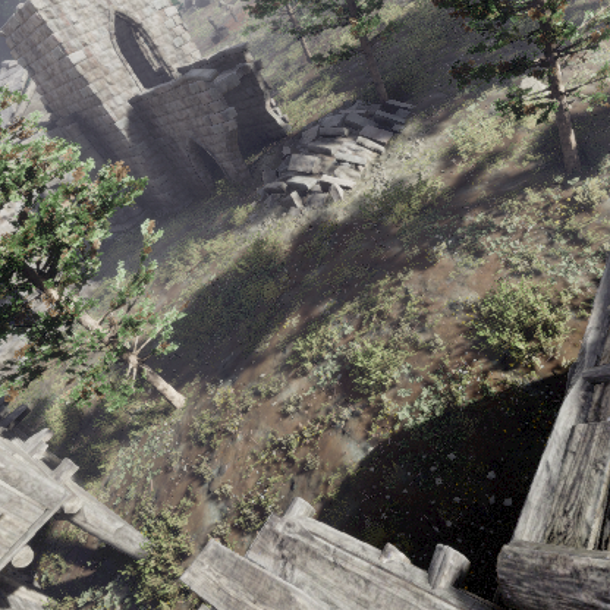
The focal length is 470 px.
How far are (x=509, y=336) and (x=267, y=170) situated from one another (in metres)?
12.9

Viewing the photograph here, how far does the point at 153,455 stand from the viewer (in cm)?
1320

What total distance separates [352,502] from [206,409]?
550 centimetres

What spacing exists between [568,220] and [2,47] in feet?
184

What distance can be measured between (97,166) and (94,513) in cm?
1823

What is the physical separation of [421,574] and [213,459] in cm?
845

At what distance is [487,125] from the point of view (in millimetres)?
13436

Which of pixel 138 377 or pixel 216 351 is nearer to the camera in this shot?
pixel 216 351

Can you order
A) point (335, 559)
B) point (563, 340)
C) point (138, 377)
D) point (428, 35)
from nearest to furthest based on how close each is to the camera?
point (335, 559), point (563, 340), point (138, 377), point (428, 35)

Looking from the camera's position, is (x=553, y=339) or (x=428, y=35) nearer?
(x=553, y=339)

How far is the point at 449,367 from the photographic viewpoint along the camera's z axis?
30.6 feet

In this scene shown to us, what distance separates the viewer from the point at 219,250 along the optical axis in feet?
59.7

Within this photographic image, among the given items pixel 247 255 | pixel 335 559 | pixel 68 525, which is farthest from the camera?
pixel 247 255

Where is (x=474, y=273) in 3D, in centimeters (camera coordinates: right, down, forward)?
(393, -75, 1049)

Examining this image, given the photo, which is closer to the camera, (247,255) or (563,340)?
(563,340)

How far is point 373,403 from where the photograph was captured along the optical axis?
973 cm

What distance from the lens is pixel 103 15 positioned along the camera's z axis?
20.2m

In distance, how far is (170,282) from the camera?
62.8 ft

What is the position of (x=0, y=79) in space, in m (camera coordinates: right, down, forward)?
(-18.93, -14.21, 30.54)

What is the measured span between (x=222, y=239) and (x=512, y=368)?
43.1 ft

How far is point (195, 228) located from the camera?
2144cm

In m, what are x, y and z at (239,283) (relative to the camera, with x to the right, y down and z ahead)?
(-2.14, -0.76, 16.11)

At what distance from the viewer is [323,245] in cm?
1433
